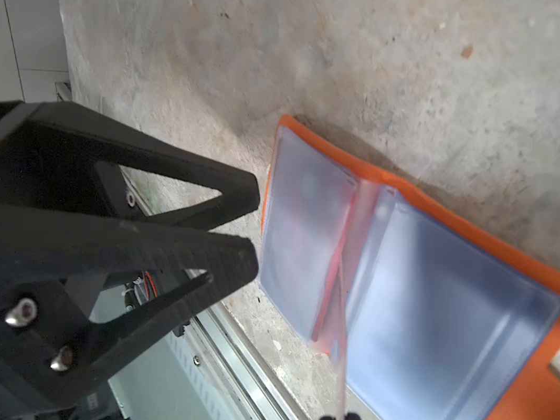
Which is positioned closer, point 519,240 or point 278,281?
point 519,240

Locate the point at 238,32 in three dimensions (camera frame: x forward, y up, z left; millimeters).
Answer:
(206, 90, 21)

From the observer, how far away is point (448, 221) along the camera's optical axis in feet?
0.39

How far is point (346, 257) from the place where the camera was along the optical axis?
0.15m

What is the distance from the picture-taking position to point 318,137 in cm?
16.5

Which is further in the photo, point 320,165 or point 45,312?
point 320,165

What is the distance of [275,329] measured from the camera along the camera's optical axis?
23.6 cm

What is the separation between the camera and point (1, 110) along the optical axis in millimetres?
153

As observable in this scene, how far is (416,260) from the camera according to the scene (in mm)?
127

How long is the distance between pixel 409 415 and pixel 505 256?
78 millimetres

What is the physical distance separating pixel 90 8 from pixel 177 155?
33.3 cm

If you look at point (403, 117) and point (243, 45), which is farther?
point (243, 45)

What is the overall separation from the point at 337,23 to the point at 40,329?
0.473 ft

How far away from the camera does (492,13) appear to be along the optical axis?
101mm

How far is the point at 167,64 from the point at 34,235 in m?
0.21

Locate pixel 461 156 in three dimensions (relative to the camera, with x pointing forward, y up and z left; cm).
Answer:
(11.5, 1.7, -6.3)

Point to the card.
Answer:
(341, 331)

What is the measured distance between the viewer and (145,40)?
30.7 cm
